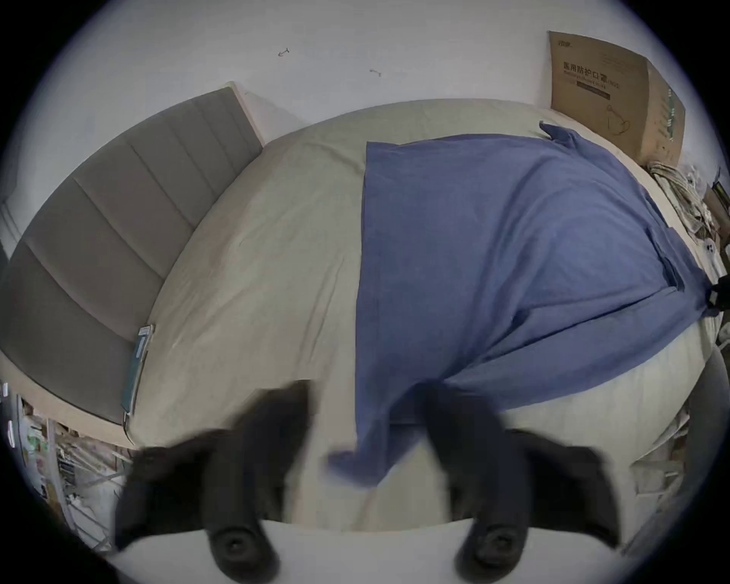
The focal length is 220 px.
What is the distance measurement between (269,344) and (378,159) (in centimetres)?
34.1

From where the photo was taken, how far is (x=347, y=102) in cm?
70.2

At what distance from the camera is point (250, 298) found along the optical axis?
0.731 feet

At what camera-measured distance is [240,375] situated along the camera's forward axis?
171mm

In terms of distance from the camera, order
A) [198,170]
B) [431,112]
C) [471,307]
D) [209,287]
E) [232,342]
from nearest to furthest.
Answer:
[471,307]
[232,342]
[209,287]
[198,170]
[431,112]

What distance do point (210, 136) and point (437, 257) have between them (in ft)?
2.559

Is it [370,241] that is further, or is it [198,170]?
[198,170]

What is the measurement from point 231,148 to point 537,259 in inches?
35.19

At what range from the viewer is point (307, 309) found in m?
0.194

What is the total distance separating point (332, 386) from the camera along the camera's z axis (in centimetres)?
14.9

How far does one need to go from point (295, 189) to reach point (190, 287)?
25.1 centimetres

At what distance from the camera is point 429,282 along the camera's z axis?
0.179 meters

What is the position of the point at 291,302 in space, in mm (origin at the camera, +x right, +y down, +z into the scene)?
(-72, 10, 204)

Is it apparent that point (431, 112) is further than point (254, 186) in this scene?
Yes

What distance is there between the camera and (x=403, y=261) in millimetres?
198

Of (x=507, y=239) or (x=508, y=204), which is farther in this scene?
(x=508, y=204)

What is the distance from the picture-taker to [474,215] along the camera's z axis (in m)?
0.207

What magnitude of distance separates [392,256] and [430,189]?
0.405ft

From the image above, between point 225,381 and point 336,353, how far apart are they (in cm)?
11.9

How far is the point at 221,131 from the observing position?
0.502 metres

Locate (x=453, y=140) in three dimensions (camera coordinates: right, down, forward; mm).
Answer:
(169, -289, 328)

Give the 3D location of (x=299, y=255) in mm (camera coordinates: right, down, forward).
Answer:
(-76, -42, 240)

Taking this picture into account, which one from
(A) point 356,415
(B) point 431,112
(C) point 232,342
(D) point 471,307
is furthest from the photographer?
(B) point 431,112
